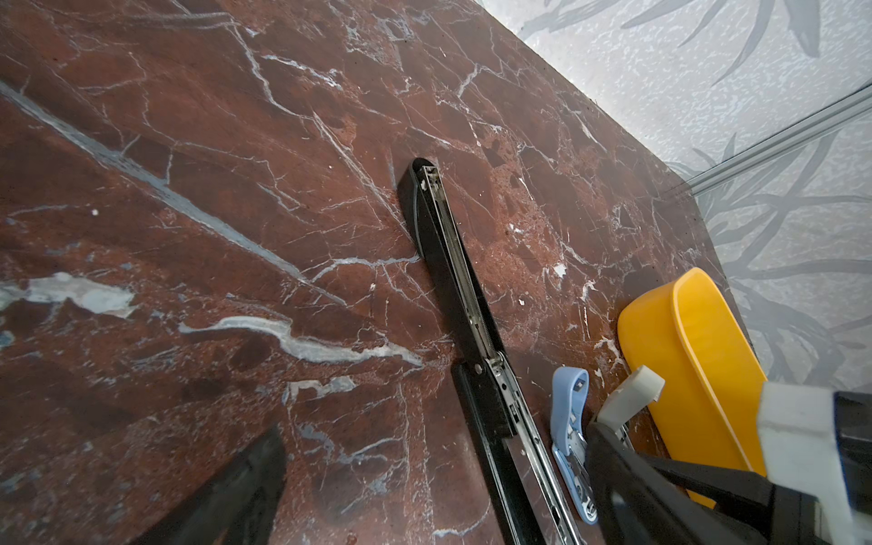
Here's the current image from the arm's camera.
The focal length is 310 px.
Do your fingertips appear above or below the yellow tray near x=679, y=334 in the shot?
The fingertips appear below the yellow tray near x=679, y=334 in the shot.
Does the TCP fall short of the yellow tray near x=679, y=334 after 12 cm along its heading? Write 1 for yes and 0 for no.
1
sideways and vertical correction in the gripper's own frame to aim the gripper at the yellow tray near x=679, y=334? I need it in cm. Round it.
Move the gripper 22 cm right and 8 cm down.
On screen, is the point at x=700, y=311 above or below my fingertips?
The point at x=700, y=311 appears above the fingertips in the photo.
